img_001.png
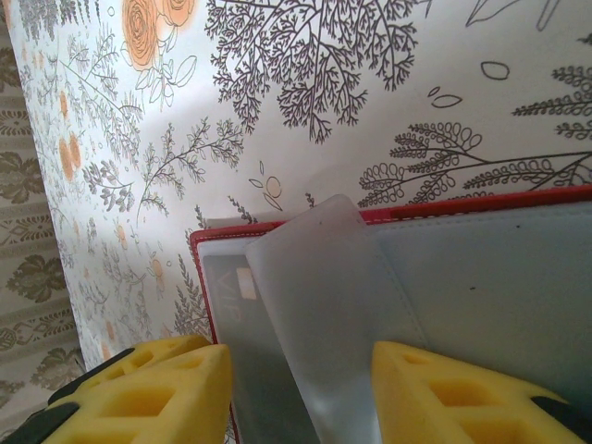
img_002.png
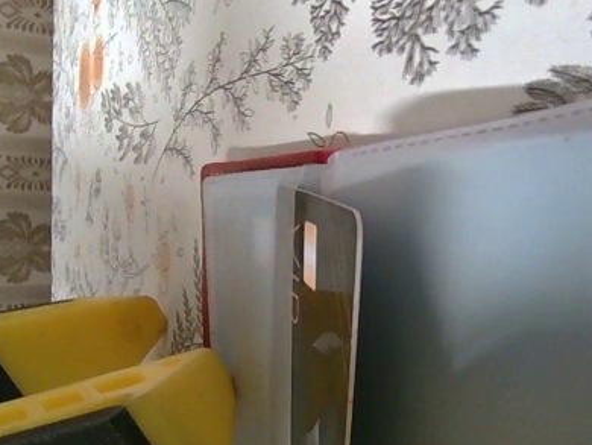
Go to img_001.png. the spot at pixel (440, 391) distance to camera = 71 mm
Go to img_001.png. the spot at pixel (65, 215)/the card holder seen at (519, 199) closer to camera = The card holder seen at (519, 199)
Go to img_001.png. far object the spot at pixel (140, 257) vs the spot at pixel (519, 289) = The spot at pixel (140, 257)
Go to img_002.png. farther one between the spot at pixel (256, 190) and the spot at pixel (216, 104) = The spot at pixel (216, 104)
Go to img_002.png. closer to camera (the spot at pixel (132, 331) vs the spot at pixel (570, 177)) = The spot at pixel (570, 177)
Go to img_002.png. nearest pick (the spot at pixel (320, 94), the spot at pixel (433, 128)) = The spot at pixel (433, 128)
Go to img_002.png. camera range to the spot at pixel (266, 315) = 137 mm
